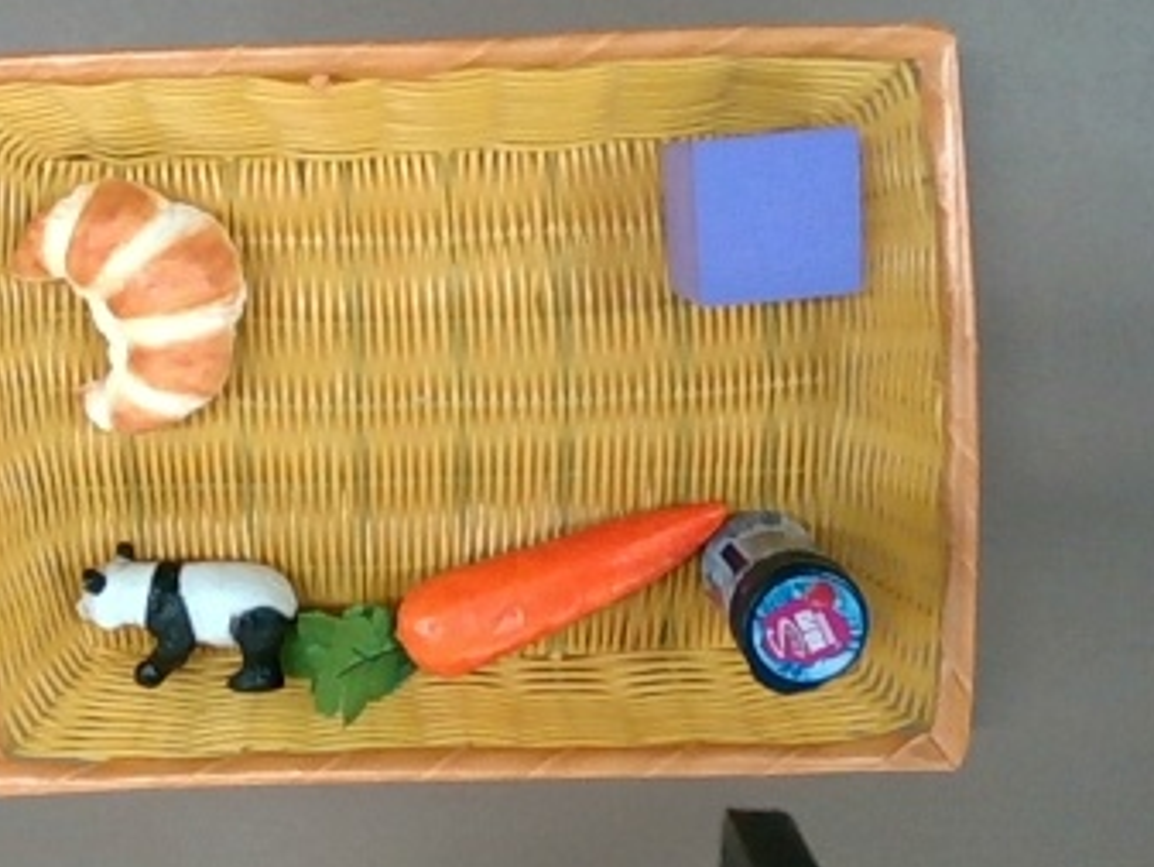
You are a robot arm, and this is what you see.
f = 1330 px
**I'd like to know the width of the purple cube.**
roughly 73 mm

**Can you tell me whether the purple cube or the basket is closer to the camera?**
the purple cube

